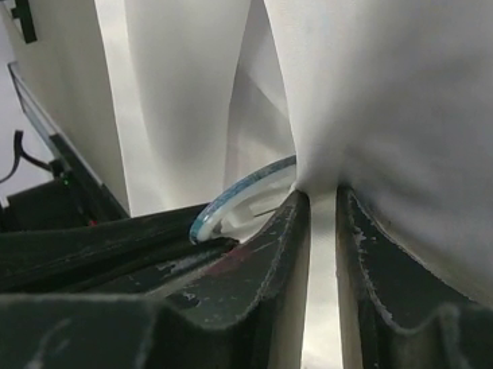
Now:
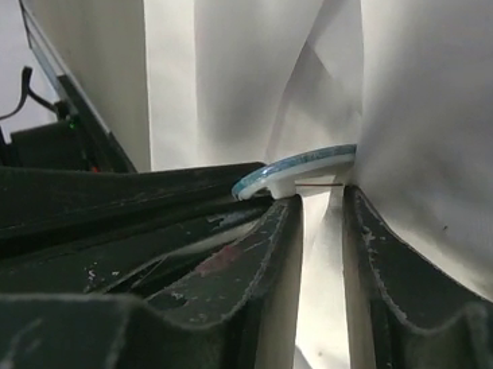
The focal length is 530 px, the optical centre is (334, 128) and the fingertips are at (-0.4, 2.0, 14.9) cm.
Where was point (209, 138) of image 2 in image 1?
[168, 174]
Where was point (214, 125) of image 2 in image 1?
[171, 161]
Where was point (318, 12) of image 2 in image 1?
[242, 39]
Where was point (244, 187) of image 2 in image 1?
[202, 225]
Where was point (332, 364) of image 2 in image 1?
out of view
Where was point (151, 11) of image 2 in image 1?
[112, 59]
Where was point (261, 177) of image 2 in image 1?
[218, 208]
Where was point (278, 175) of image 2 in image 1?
[235, 200]
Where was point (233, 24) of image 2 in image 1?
[163, 60]
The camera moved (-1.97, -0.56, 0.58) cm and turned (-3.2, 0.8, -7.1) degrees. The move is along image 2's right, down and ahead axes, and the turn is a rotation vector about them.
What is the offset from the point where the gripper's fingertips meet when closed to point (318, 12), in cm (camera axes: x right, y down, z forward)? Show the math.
Same point in image 1: (242, 39)
Lens distortion: small
With the camera's turn undone = (242, 39) rotated by (3.2, -0.8, 7.1) degrees = (247, -3)
Shift in x = 247 − 318 = -71 px
Pixels from centre = 247 − 334 = -87 px
Depth = (focal length × move right − pixels from centre × move ahead) / shift = (530 × (-1.97) − (-87) × 0.58) / (-71) = (-1044.1 − (-50.46)) / (-71) = -993.64 / (-71) = 14.0 cm
Right of the camera = (x − centre x) × depth / focal length = (318 − 334) × 14.0 / 530 = -0.4 cm
Down from the camera = (y − centre y) × depth / focal length = (12 − 128) × 14.0 / 530 = -3.1 cm
Offset = (right, down, depth) − fingertips = (-0.4, -3.1, 14.0) − (-0.4, 2.0, 14.9) = (0.0, -5.1, -0.9) cm
Would the fingertips close on that exact spot? no
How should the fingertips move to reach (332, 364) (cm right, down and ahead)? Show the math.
Same point in image 1: out of view, so can't triangulate
Estimated depth ≈ 18.5 cm
Right of the camera = (x − centre x) × depth / focal length = (332 − 334) × 18.5 / 530 = -0.1 cm
Down from the camera = (y − centre y) × depth / focal length = (364 − 128) × 18.5 / 530 = 8.2 cm
Offset = (right, down, depth) − fingertips = (-0.1, 8.2, 18.5) − (-0.4, 2.0, 14.9) = (0.3, 6.2, 3.6) cm
Would the fingertips close on that exact spot? no
